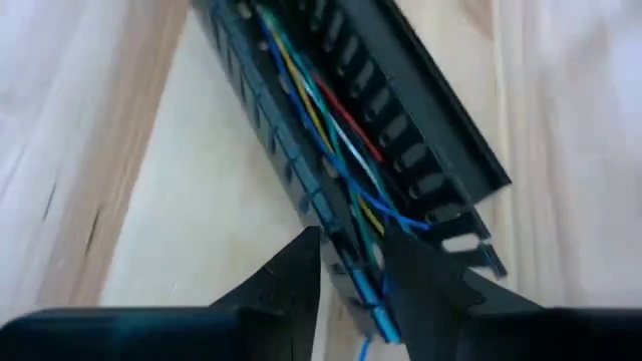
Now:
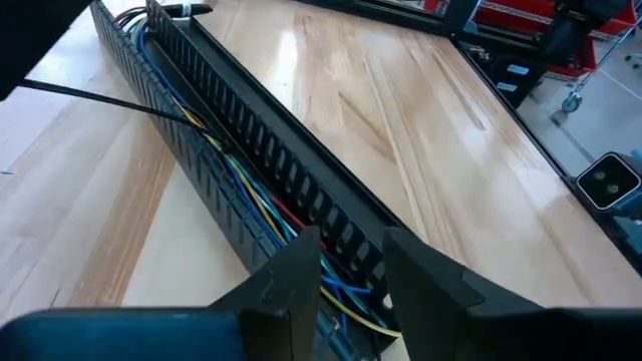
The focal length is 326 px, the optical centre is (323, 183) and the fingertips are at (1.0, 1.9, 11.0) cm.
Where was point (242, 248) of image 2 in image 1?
[273, 159]
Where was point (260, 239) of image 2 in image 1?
[295, 161]
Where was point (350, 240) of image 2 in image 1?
[415, 164]
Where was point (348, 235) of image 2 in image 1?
[413, 158]
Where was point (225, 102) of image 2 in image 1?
out of view
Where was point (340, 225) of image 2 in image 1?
[406, 142]
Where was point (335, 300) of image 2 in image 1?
[381, 228]
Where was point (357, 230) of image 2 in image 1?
[431, 156]
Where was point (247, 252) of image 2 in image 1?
[278, 167]
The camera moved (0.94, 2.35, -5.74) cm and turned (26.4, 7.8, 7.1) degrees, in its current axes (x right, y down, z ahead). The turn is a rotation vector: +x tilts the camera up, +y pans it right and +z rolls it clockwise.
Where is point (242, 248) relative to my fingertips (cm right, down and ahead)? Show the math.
Same point in image 1: (273, 159)
Lens distortion: small
With the camera's turn undone = (273, 159) rotated by (-26.4, -7.8, -7.1) degrees = (227, 328)
Disparity in y = 328 - 248 = 80 px
Pixels from centre = 328 - 183 = 145 px
Depth = (focal length × move down - pixels from centre × move ahead) / disparity = (326 × 2.35 - 145 × (-5.74)) / 80 = (766.1 - (-832.3)) / 80 = 1598.4 / 80 = 20.0 cm
Right of the camera = (x - centre x) × depth / focal length = (242 - 323) × 20.0 / 326 = -5.0 cm
Down from the camera = (y - centre y) × depth / focal length = (248 - 183) × 20.0 / 326 = 4.0 cm
Offset = (right, down, depth) - fingertips = (-5.0, 4.0, 20.0) - (1.0, 1.9, 11.0) = (-6.0, 2.1, 9.0) cm
Between the fingers? no
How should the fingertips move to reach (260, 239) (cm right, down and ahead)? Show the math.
Same point in image 1: (295, 161)
Lens distortion: small
With the camera's turn undone = (295, 161) rotated by (-26.4, -7.8, -7.1) degrees = (252, 327)
Disparity in y = 327 - 239 = 88 px
Pixels from centre = 327 - 183 = 144 px
Depth = (focal length × move down - pixels from centre × move ahead) / disparity = (326 × 2.35 - 144 × (-5.74)) / 88 = (766.1 - (-826.56)) / 88 = 1592.66 / 88 = 18.1 cm
Right of the camera = (x - centre x) × depth / focal length = (260 - 323) × 18.1 / 326 = -3.5 cm
Down from the camera = (y - centre y) × depth / focal length = (239 - 183) × 18.1 / 326 = 3.1 cm
Offset = (right, down, depth) - fingertips = (-3.5, 3.1, 18.1) - (1.0, 1.9, 11.0) = (-4.5, 1.2, 7.1) cm
Between the fingers? no
